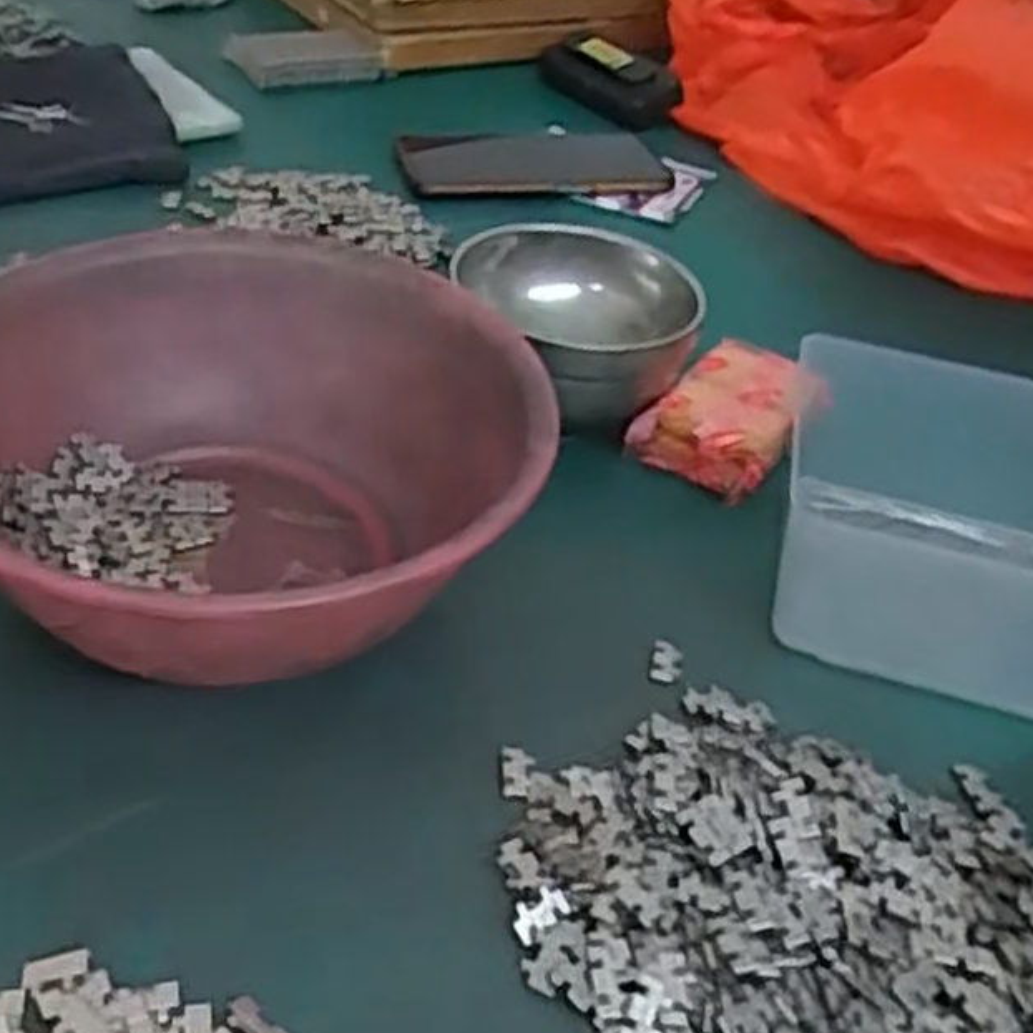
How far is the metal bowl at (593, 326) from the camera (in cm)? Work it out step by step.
Edges: (470, 237), (619, 432)
True size ≈ 10.8 cm
Size in the image = √((619 − 470)² + (432 − 237)²) = 245 px
Focal length ≈ 1230 px
Depth = focal length × true size ÷ size in the image = 1230 × 10.8 ÷ 245 = 54.2 cm
